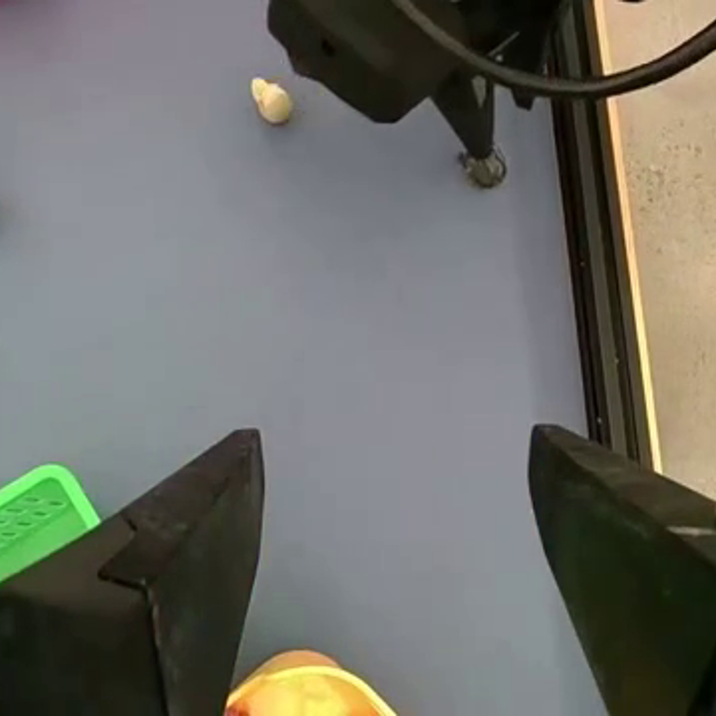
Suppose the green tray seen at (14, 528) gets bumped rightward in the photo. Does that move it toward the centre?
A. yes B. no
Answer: A
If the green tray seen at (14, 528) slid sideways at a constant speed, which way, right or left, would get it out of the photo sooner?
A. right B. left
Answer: B
